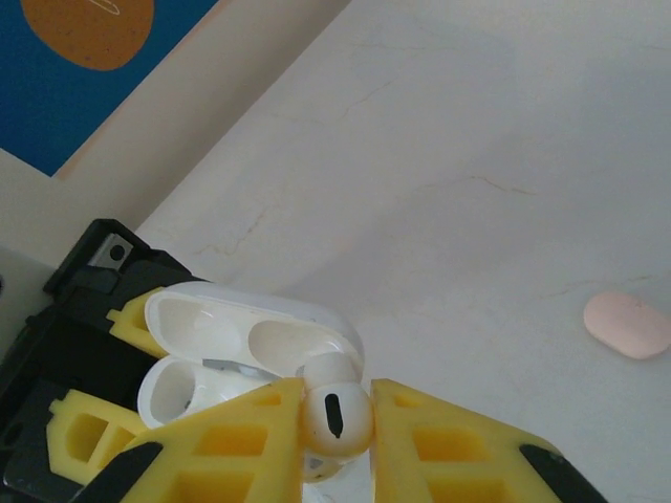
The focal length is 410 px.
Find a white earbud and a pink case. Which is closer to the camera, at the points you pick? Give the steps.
White earbud: pixel (334, 405), depth ≈ 8.0 cm
Pink case: pixel (627, 324), depth ≈ 31.8 cm
Comparison: 8.0 < 31.8
Answer: white earbud
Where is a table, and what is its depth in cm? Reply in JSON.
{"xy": [473, 126], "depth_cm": 48.7}
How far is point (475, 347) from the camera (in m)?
0.380
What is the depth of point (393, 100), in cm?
55.9
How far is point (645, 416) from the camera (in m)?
0.308
